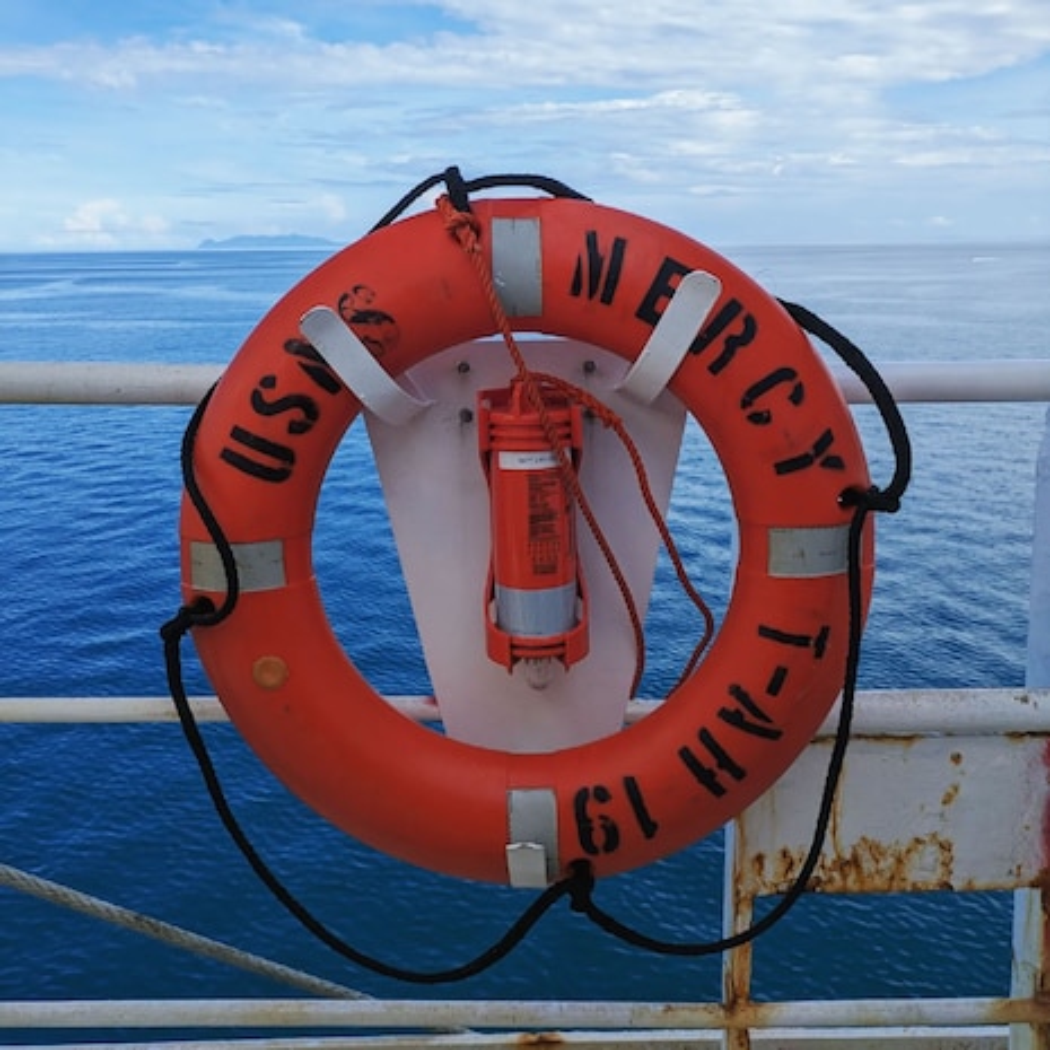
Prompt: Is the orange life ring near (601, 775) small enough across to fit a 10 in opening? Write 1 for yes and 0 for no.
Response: 0

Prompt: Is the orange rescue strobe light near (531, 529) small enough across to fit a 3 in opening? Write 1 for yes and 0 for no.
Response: 0

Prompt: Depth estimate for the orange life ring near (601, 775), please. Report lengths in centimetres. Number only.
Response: 195.7

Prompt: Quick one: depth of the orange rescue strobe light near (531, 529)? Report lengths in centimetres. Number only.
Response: 192.7

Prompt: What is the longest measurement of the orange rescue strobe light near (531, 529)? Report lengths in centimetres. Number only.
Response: 34.0

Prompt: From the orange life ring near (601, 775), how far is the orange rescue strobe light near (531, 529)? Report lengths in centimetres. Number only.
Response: 29.0

